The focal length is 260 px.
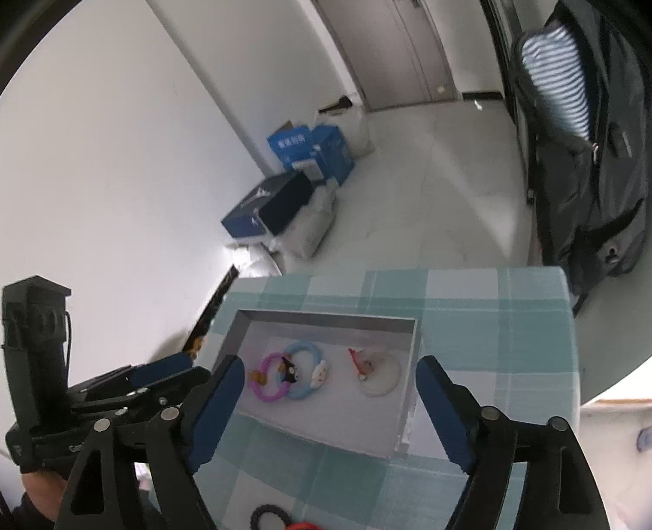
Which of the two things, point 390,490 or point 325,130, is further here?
point 325,130

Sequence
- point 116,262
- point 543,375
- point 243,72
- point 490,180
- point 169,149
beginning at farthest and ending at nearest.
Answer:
point 243,72 → point 490,180 → point 169,149 → point 116,262 → point 543,375

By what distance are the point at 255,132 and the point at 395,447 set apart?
140.1cm

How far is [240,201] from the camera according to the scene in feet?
3.781

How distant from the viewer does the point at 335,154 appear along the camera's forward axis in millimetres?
1270

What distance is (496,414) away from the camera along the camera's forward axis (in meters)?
0.062

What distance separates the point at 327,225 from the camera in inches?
42.82

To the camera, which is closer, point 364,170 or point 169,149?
point 169,149

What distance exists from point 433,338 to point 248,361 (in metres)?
0.188

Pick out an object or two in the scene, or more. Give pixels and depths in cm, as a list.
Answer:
- white charm [320, 373]: 22.8 cm
- pale translucent disc [378, 374]: 21.2 cm
- small dark charm [289, 371]: 23.3 cm

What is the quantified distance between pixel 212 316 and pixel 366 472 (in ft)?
3.222

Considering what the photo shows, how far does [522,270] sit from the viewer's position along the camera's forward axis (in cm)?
21.0

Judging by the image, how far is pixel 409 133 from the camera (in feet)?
4.896

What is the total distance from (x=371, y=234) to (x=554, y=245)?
75.0 cm

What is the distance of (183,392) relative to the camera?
0.131m

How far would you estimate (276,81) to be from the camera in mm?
1281

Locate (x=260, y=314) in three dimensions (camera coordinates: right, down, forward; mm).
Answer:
(-64, 48, 250)

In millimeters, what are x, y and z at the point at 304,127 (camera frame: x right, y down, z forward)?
(-100, -639, 1110)
